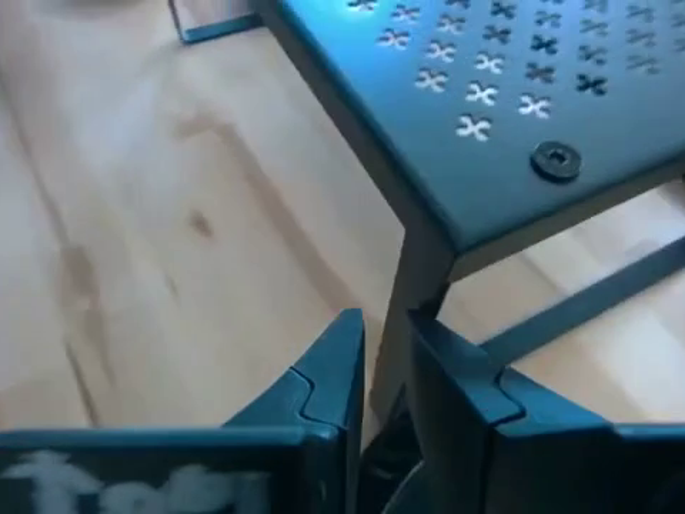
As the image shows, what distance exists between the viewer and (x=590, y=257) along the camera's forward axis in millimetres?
258

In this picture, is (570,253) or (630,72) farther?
(570,253)

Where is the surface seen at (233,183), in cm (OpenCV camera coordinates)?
(-6.5, -4.4, 28.0)

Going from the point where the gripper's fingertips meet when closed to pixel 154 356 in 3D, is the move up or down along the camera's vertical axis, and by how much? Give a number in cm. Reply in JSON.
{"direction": "down", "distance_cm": 3.0}

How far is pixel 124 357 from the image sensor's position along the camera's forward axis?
0.223m

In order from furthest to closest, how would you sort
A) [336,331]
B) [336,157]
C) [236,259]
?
[336,157]
[236,259]
[336,331]

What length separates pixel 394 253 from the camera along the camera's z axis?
0.842ft

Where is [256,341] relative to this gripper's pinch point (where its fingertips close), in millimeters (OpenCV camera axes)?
(-54, 24, 119)

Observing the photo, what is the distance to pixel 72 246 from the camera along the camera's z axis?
0.837 ft

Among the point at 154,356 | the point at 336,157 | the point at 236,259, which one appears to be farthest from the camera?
the point at 336,157

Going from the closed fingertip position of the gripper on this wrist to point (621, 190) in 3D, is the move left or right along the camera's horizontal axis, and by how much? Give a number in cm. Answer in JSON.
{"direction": "right", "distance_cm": 4.3}

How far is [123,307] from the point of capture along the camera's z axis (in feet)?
0.775

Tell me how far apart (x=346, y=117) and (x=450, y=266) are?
0.129ft

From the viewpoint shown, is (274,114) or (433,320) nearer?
(433,320)

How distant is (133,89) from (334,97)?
0.910 feet

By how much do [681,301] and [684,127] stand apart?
0.638 ft

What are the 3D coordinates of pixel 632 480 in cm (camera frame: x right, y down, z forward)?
(2.3, 1.7, 3.6)

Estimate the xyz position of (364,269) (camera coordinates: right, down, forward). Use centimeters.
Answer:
(1.2, 0.6, 25.1)

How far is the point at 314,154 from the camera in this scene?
29.4 cm

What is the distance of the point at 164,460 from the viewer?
1.32 inches

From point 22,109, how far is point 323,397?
13.54 inches

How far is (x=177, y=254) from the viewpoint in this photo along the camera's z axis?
25.3 cm

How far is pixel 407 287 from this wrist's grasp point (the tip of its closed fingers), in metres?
0.011

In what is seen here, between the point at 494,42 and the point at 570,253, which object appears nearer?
the point at 494,42

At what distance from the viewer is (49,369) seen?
0.719ft

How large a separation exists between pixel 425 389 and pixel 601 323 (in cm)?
19.0

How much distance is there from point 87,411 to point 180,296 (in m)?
0.066
